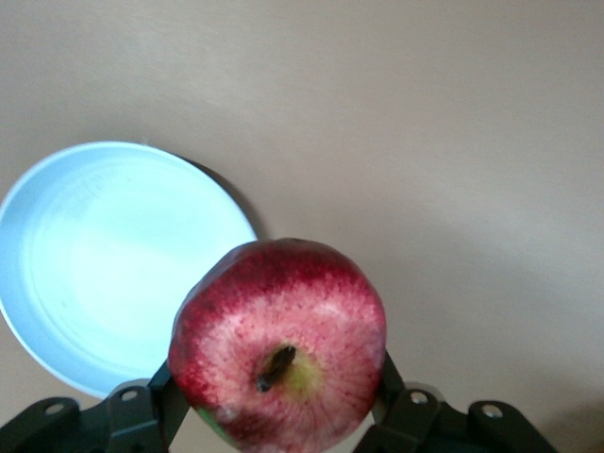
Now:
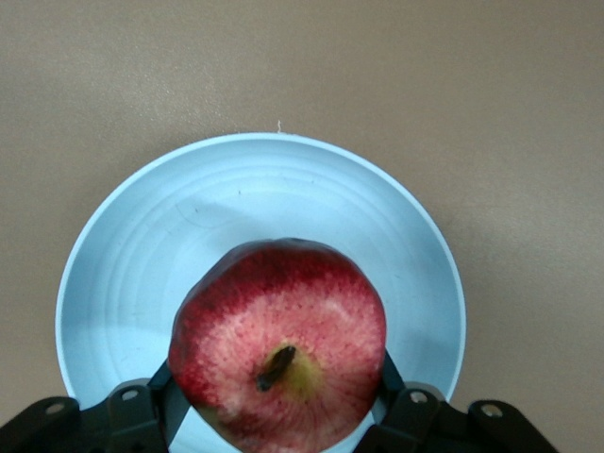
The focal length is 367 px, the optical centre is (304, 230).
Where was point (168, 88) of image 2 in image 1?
[85, 100]
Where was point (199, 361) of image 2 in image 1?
moved
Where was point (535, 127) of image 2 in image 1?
[353, 161]
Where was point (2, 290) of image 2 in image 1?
out of view
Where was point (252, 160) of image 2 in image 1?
[135, 160]
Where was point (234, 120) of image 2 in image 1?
[130, 128]
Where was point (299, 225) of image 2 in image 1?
[169, 209]
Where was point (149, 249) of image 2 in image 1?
[62, 212]
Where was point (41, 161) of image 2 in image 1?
out of view
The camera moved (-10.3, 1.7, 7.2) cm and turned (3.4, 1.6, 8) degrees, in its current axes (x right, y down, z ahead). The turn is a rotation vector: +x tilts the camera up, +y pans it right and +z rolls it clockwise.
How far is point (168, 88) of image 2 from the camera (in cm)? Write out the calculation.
Same point in image 1: (85, 100)
Lens distortion: small
With the camera's turn undone = (85, 100) rotated by (-3.4, -1.6, -8) degrees = (60, 154)
Parallax in x = 60 - 168 = -108 px
Pixels from centre = 60 - 304 = -244 px
Depth = (focal length × move right - pixels from centre × move ahead) / parallax = (367 × (-10.3) - (-244) × 7.2) / (-108) = (-3780.1 - (-1756.8)) / (-108) = -2023.3 / (-108) = 18.7 cm
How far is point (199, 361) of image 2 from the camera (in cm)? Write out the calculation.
Same point in image 1: it moved, so can't triangulate
Estimated depth ≈ 10.7 cm
